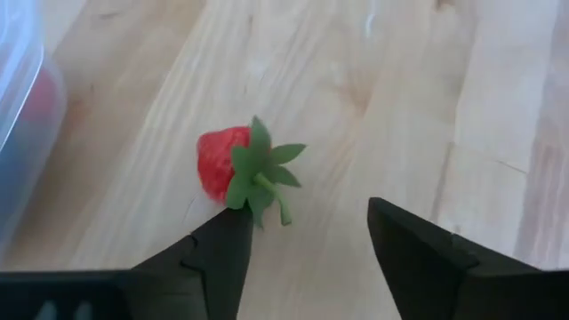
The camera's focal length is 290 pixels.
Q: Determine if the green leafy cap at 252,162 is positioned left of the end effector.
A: Yes.
